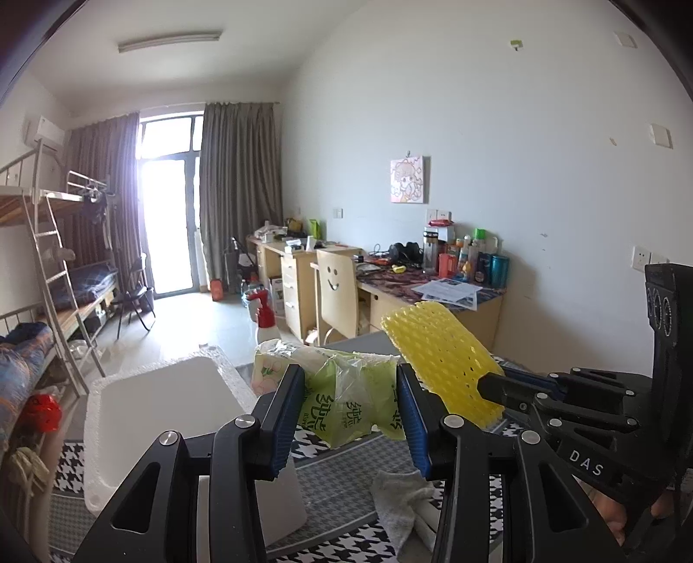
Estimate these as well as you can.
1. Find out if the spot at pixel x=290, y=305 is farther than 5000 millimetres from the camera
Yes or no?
no
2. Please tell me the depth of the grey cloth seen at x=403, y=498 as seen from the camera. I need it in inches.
~9.2 inches
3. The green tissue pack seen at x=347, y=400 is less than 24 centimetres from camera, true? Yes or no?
yes
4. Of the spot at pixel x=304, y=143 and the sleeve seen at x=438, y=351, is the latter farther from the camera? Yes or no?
no
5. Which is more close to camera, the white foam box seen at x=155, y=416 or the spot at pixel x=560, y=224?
the white foam box seen at x=155, y=416
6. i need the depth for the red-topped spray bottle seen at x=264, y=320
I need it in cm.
~37.2 centimetres
